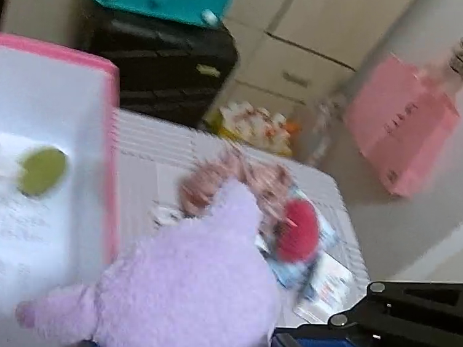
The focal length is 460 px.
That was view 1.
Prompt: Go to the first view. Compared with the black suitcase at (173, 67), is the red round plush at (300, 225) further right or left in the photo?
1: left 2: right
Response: 2: right

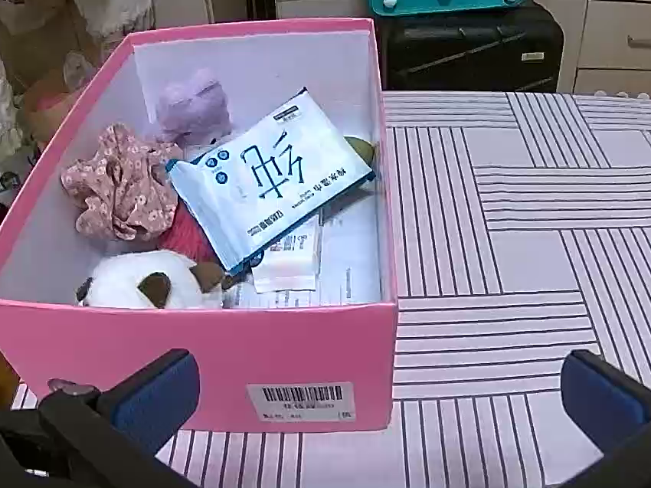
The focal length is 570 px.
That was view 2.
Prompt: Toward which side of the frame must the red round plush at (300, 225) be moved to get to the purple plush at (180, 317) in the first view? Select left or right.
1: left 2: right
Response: 1: left

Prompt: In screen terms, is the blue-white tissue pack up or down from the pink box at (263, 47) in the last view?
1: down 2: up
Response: 1: down

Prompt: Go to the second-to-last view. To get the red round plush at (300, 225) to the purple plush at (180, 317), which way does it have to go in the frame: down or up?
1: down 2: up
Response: 1: down

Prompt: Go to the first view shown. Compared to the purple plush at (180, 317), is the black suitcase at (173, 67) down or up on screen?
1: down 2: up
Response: 2: up

